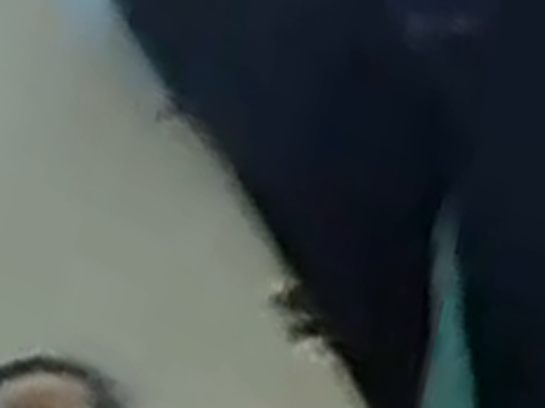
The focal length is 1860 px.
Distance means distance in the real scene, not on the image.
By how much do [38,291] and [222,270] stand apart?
0.246 feet

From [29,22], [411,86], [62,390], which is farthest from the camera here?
[29,22]

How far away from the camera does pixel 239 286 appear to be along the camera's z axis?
764mm

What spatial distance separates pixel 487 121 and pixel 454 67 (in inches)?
1.17

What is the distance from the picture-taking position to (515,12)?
72.5cm

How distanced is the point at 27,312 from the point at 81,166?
8.6 cm

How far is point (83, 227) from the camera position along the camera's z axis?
77.9 cm

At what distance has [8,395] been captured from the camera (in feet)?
2.27

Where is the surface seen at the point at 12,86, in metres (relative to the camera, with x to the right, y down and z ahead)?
(-0.115, -0.052, 0.845)

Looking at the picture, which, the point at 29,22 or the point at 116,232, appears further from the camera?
the point at 29,22

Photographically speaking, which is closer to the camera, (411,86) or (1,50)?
(411,86)

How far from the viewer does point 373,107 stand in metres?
0.79

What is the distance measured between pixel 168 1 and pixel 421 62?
113 mm

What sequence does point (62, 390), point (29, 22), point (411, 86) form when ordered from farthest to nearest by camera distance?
point (29, 22), point (411, 86), point (62, 390)

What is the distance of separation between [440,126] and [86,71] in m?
0.17

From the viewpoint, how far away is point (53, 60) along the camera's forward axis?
0.85 meters

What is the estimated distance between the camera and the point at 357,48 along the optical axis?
76.9cm

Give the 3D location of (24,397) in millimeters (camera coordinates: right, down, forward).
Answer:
(-91, 71, 692)

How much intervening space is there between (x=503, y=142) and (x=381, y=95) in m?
0.06

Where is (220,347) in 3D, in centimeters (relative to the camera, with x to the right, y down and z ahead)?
(-2.0, 5.6, 72.8)

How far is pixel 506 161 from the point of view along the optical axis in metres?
0.78

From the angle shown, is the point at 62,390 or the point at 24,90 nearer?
the point at 62,390

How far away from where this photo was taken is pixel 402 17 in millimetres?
749
